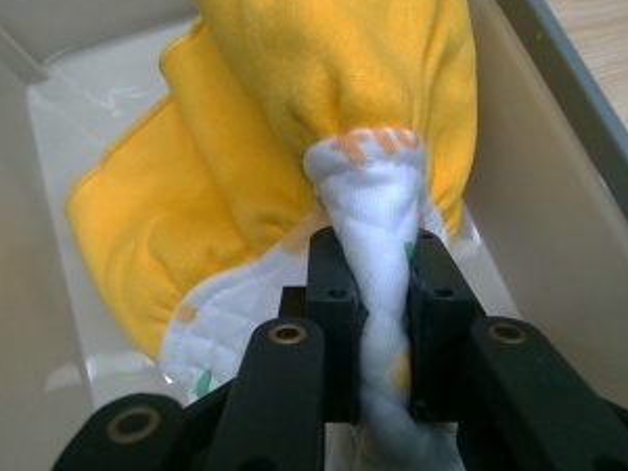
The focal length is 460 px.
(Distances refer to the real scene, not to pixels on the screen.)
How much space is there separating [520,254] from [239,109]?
11.7 cm

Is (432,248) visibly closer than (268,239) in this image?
Yes

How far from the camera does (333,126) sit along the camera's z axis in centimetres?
9.0

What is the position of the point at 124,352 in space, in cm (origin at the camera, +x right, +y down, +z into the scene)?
(-7.7, 4.8, 18.6)

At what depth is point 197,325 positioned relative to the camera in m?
0.144

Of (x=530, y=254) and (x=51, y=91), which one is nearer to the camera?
(x=530, y=254)

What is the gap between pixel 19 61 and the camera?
0.679ft

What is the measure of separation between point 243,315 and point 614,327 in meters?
0.112

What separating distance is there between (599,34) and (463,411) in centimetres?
23.8

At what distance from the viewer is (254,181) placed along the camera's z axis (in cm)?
14.8

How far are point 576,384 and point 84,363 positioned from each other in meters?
0.182

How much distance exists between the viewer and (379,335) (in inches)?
3.37

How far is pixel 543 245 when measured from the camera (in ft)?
0.514

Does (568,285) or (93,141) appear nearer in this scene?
(568,285)

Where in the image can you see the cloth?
(300, 143)

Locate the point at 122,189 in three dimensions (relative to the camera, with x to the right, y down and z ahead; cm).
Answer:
(-7.2, -1.7, 17.4)

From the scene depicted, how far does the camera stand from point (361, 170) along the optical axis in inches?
3.42

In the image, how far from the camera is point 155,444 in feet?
0.174
